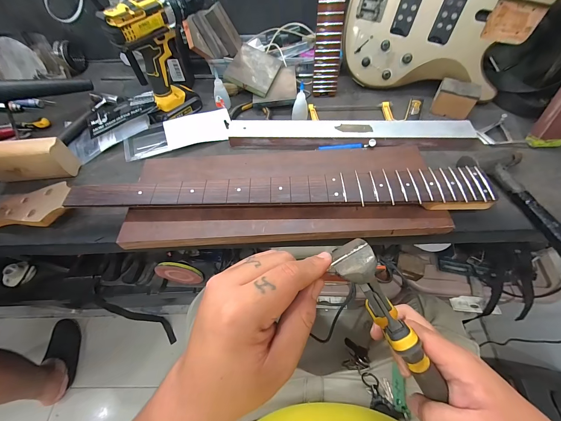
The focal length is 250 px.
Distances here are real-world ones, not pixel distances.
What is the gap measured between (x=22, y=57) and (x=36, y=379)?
0.956 metres

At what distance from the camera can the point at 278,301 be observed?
159 mm

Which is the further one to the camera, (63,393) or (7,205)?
(63,393)

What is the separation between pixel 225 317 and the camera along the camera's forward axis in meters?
0.149

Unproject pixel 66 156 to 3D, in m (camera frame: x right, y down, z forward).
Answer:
(-0.385, -0.098, 0.446)

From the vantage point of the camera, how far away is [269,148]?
501 mm

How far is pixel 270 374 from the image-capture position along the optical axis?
0.519 feet

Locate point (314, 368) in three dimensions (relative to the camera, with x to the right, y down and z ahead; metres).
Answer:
(0.128, 0.595, 0.933)

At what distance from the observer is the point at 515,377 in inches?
27.04

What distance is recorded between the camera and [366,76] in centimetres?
57.6

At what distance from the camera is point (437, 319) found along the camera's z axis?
51.3 centimetres

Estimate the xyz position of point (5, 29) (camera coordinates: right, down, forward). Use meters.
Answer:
(-0.694, -0.458, 0.625)

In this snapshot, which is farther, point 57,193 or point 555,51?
point 555,51

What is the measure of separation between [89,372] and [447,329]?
127.0 centimetres

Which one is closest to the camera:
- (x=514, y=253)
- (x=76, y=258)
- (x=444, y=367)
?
(x=444, y=367)

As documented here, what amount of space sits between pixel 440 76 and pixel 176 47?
58.0cm

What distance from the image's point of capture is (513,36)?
1.589 ft

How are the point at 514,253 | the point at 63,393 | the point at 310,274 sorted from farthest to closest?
the point at 63,393 → the point at 514,253 → the point at 310,274

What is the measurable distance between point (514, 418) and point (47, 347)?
4.798 feet

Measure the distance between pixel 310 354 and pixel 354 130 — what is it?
84.3 centimetres

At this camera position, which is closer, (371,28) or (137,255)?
(371,28)

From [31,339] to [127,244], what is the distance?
1.076 meters

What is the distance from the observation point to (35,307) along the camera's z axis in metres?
0.996
